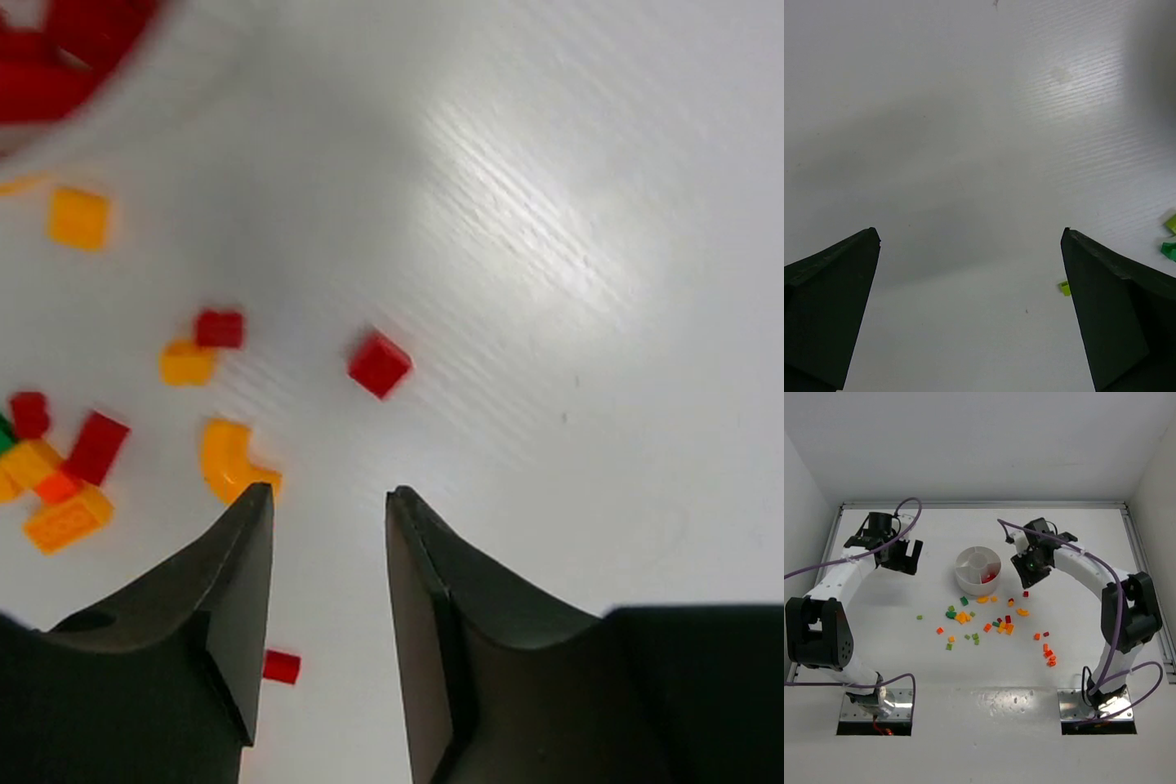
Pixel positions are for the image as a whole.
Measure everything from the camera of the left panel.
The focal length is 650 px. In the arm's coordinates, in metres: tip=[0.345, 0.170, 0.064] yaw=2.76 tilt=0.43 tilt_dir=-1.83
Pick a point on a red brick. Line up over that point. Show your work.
Red brick: at (379, 363)
Where the gripper would land: (343, 360)
Offset right in the picture ≈ 0.013 m
Offset up in the picture ≈ 0.003 m
Picture right, in the arm's axes = (cos(yaw), sin(yaw)) = (cos(2.76), sin(2.76)) = (-0.928, 0.372)
Picture up, in the arm's axes = (-sin(yaw), cos(yaw)) = (-0.372, -0.928)
Move = offset right * picture right + offset up * picture up = 0.013 * (-0.928, 0.372) + 0.003 * (-0.372, -0.928) = (-0.013, 0.002) m
New position = tip + move = (0.345, 0.170) + (-0.013, 0.002) = (0.332, 0.172) m
Length of the move = sqrt((-0.013)^2 + 0.002^2) = 0.013 m
Lined up to begin with (within 0.02 m)? 0.013 < 0.02, so yes
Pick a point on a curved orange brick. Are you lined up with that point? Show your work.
Curved orange brick: at (227, 458)
Where the gripper would land: (343, 360)
Offset right in the picture ≈ -0.042 m
Offset up in the picture ≈ -0.036 m
Picture right, in the arm's axes = (cos(yaw), sin(yaw)) = (cos(2.76), sin(2.76)) = (-0.928, 0.372)
Picture up, in the arm's axes = (-sin(yaw), cos(yaw)) = (-0.372, -0.928)
Move = offset right * picture right + offset up * picture up = -0.042 * (-0.928, 0.372) + (-0.036) * (-0.372, -0.928) = (0.052, 0.018) m
New position = tip + move = (0.345, 0.170) + (0.052, 0.018) = (0.397, 0.188) m
Length of the move = sqrt(0.052^2 + 0.018^2) = 0.055 m
Lined up (within 0.02 m)? 0.055 >= 0.02, so no
